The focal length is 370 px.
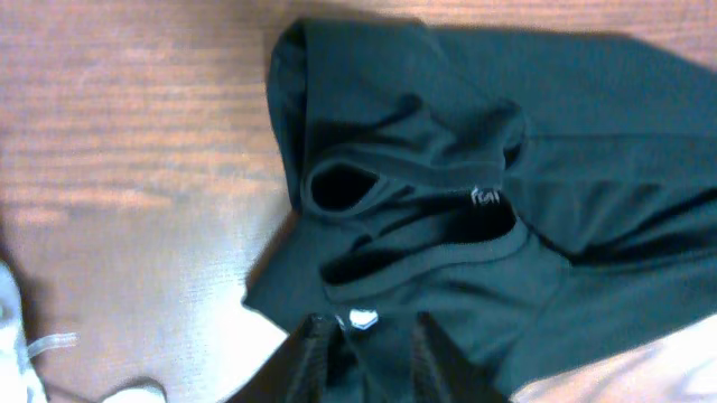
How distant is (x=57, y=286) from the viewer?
221mm

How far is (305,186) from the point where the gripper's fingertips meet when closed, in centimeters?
12.6

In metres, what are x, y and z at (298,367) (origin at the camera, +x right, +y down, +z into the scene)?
(-0.011, 0.030, 0.065)

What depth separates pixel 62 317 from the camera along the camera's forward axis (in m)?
0.223

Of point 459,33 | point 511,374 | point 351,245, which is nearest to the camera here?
point 351,245

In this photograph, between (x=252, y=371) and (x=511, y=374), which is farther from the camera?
(x=511, y=374)

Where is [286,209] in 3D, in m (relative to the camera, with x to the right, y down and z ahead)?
(-0.050, 0.005, 0.243)

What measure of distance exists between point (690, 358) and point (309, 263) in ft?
1.139

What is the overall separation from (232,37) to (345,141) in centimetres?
9.7

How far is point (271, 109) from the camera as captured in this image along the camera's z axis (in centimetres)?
23.4

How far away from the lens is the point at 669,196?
0.288 m

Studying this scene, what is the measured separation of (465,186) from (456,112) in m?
0.061

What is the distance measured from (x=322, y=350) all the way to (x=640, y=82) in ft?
1.059

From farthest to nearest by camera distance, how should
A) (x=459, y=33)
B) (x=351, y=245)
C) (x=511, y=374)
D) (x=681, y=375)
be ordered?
(x=681, y=375), (x=511, y=374), (x=459, y=33), (x=351, y=245)

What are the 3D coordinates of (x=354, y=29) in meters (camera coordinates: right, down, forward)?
(-0.004, -0.111, 0.234)

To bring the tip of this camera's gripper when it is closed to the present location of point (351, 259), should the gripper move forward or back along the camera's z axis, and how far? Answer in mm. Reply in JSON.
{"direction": "forward", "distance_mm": 136}

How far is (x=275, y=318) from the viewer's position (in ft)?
0.775

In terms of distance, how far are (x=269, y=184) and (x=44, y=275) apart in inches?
5.75

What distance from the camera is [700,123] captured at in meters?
0.288

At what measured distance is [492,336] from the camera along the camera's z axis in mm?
246

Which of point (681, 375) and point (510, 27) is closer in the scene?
point (510, 27)

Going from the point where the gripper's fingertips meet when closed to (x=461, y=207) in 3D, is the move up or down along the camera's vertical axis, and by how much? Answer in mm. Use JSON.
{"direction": "up", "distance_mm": 30}

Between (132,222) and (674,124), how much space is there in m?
0.403

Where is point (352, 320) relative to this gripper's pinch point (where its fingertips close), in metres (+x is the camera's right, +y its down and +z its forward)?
(-0.005, 0.043, 0.139)

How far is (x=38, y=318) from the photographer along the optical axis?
0.724 feet

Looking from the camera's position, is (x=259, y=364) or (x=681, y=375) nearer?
(x=259, y=364)

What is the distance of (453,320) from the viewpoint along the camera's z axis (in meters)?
0.237
